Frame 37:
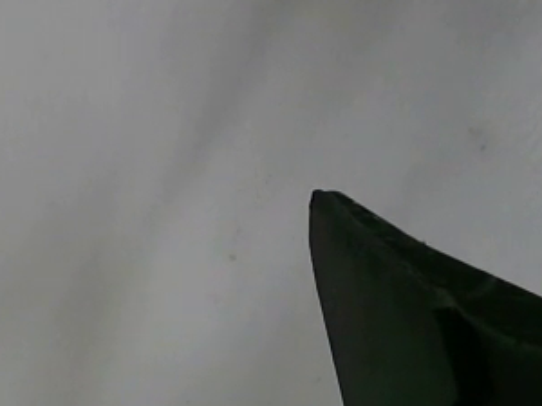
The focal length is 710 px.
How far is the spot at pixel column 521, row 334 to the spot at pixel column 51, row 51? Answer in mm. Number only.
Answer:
215
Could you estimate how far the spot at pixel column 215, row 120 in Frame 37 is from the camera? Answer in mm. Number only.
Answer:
257
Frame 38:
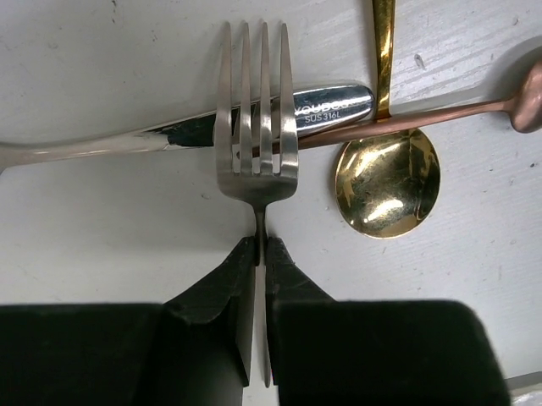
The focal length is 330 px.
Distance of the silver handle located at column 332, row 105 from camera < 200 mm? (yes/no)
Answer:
Yes.
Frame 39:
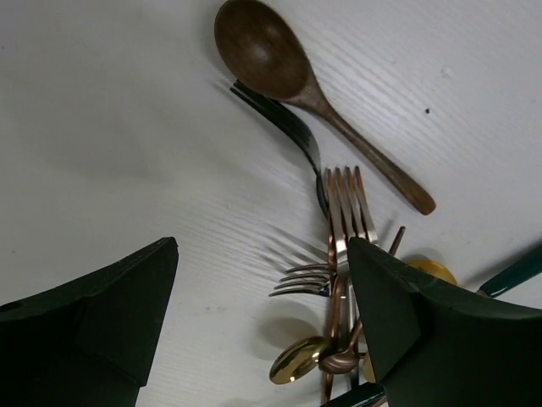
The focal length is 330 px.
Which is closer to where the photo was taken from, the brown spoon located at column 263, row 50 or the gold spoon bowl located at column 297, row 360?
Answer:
brown spoon
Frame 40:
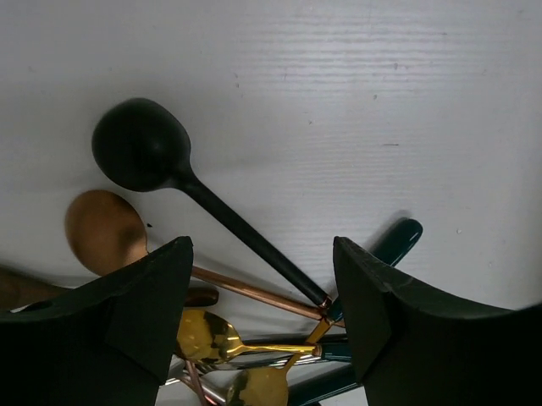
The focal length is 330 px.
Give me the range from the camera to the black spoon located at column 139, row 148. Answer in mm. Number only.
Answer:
160
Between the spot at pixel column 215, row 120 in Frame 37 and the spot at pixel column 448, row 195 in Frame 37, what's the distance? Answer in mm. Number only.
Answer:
86
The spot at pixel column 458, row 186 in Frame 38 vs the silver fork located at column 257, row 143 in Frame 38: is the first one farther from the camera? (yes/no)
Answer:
Yes.
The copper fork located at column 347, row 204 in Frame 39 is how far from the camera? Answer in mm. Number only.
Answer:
190
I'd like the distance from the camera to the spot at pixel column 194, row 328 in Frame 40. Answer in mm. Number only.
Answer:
206
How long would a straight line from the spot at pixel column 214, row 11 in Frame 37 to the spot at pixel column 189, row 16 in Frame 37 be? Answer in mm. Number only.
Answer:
9
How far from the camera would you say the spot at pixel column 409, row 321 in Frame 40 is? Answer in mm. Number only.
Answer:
64
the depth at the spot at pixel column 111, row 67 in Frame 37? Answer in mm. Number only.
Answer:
253
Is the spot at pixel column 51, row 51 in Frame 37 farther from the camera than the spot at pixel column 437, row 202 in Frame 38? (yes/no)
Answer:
Yes.
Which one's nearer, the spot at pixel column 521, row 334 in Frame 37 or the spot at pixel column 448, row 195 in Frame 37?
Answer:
spot at pixel column 521, row 334 in Frame 37
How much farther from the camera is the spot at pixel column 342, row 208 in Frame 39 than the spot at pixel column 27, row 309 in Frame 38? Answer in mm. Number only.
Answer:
155
